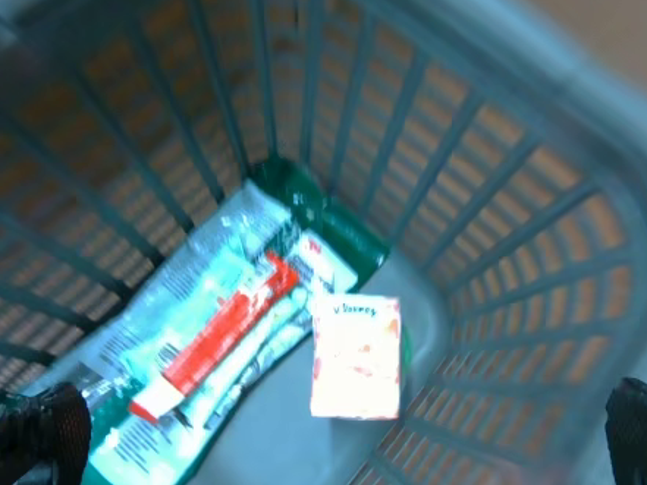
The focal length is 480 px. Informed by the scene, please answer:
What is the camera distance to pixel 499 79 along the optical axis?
0.221 m

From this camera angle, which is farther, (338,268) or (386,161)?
(338,268)

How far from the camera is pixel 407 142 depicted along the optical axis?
30.2cm

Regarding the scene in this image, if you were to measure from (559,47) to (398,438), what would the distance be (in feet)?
0.884

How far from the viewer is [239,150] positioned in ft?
1.271

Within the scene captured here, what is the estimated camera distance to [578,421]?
0.177 meters

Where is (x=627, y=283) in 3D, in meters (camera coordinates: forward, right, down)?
(0.201, 0.135, 0.018)

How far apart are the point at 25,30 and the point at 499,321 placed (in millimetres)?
300

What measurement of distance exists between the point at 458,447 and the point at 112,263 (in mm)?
266

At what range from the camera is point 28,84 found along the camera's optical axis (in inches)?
8.63

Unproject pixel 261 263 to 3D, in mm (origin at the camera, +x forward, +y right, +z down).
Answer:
(396, -50, 17)

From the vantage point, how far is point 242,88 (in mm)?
336

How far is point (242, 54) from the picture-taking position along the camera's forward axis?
311mm

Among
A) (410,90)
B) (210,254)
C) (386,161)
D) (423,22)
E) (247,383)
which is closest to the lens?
(423,22)

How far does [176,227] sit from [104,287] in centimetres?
6.9

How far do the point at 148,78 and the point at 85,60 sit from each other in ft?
0.133

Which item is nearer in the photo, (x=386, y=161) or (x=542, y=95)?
(x=542, y=95)

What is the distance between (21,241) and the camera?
0.908 feet

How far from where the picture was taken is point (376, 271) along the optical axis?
0.420 metres

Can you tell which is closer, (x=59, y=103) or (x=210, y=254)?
(x=59, y=103)

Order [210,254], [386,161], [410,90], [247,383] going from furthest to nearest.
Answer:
[210,254], [247,383], [386,161], [410,90]

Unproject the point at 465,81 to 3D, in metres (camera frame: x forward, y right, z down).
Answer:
(0.236, 0.072, -0.082)

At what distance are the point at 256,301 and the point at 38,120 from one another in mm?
193
